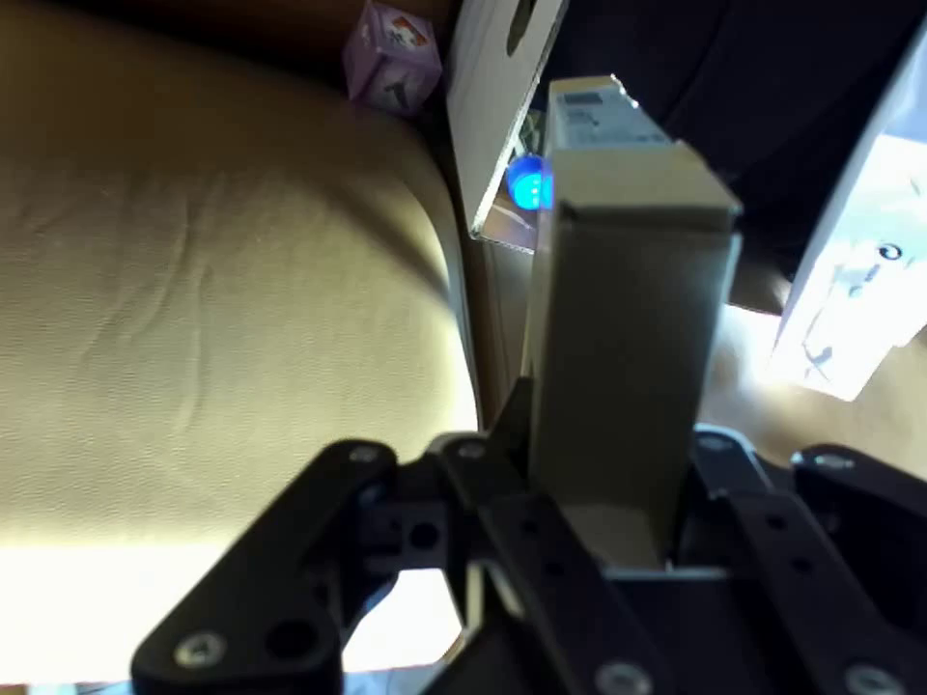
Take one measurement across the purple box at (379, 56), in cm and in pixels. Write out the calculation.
Physical span: about 8.7 cm
Endpoints: (346, 45), (439, 76)
Span in pixels = sqrt((439 - 346)^2 + (76 - 45)^2) = 98 px
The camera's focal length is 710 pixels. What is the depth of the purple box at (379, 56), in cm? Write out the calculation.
Depth = focal length * physical span / span in pixels = 710 * 8.7 / 98 = 63.0 cm
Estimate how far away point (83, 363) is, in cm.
35.1
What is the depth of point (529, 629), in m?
0.081
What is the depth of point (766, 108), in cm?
49.0
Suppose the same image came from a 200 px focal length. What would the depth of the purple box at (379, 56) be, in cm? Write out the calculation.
Depth = focal length * physical span / span in pixels = 200 * 8.7 / 98 = 17.8 cm
